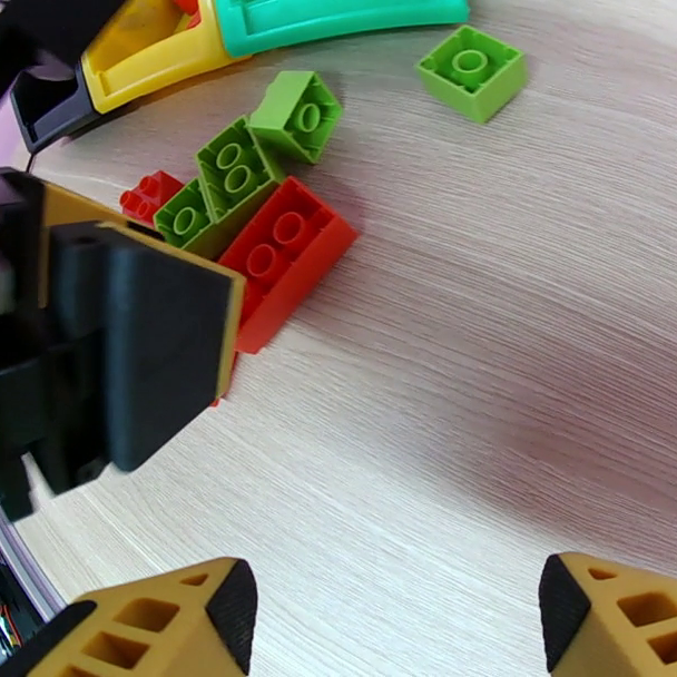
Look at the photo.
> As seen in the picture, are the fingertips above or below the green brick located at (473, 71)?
Below
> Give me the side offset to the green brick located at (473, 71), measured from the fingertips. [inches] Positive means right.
1.2
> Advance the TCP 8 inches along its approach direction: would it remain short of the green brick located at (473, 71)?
No
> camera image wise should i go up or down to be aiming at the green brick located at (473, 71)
up
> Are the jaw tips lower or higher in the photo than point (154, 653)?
Higher
